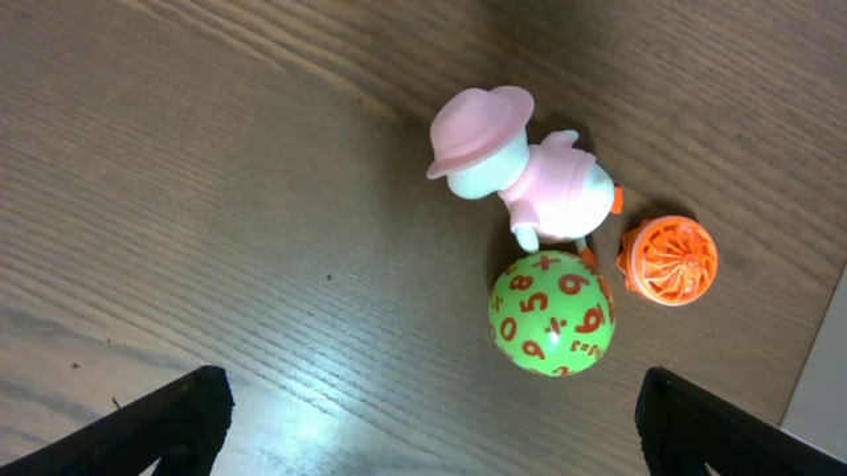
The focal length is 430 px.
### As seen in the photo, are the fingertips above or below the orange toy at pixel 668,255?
Below.

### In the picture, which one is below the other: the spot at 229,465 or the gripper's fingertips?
The spot at 229,465.

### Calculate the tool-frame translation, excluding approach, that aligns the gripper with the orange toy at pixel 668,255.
Right 0.140 m; down 0.044 m.

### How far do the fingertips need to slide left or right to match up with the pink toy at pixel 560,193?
Right 0.070 m.

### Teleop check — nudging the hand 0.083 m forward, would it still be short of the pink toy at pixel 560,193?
Yes.

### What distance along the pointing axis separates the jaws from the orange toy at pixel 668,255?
0.145 m.

